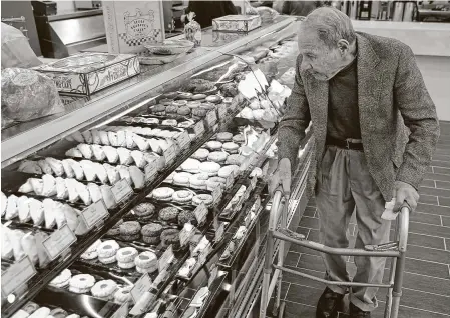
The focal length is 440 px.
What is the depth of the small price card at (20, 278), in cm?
138.0
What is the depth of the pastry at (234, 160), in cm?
313.1
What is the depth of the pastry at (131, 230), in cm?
236.1
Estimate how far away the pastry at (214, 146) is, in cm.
330.8
